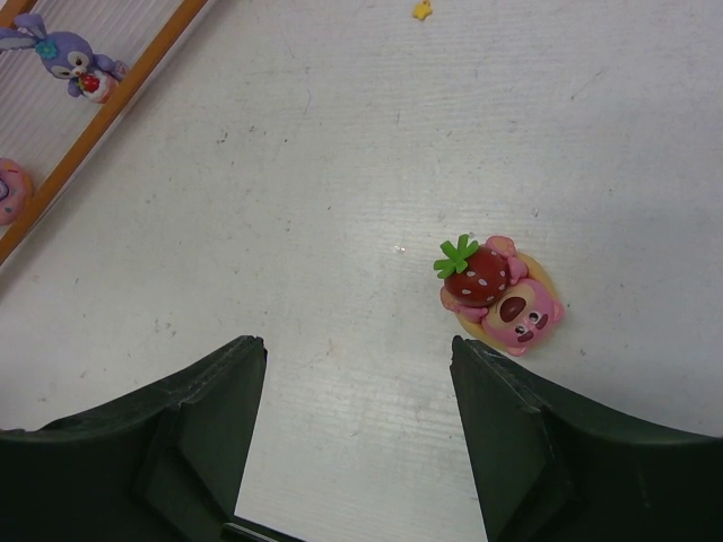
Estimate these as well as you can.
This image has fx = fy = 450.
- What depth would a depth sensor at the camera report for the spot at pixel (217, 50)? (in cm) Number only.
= 34.2
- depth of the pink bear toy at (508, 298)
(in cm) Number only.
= 21.7
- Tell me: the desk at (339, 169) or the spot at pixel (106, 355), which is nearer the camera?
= desk at (339, 169)
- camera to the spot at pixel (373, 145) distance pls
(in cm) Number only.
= 29.0
